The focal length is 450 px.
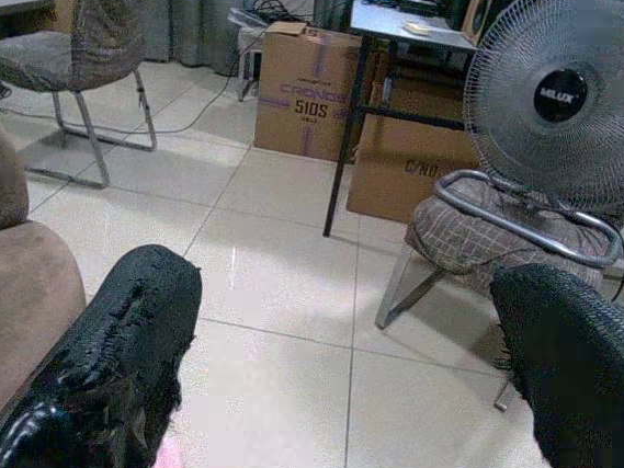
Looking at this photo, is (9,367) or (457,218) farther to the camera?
(457,218)

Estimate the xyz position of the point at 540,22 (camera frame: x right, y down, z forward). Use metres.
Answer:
(0.432, -0.401, 0.841)

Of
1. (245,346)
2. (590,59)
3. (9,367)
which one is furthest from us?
(245,346)

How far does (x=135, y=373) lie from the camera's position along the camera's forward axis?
2.48 inches

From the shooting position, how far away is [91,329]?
6.6 cm

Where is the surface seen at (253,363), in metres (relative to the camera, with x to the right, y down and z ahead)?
(-0.138, 0.306, 1.050)

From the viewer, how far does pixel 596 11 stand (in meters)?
0.79

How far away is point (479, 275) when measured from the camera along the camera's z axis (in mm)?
904

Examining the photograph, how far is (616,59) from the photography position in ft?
2.58

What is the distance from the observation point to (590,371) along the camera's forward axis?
0.232 ft

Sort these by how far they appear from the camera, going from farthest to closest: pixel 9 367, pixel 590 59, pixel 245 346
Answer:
pixel 245 346, pixel 590 59, pixel 9 367

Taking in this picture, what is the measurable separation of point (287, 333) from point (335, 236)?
0.47m

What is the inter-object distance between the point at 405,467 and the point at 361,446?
0.310ft

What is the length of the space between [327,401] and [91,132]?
1.15 metres

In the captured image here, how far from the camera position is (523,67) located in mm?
860

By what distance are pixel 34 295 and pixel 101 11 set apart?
0.98m

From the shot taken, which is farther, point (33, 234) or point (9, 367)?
point (33, 234)

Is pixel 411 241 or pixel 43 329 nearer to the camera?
pixel 43 329

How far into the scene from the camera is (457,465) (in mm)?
914

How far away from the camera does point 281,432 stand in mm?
921

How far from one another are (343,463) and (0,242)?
75.5cm

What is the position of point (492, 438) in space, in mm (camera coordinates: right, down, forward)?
(396, 450, 973)

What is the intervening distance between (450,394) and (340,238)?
2.046ft
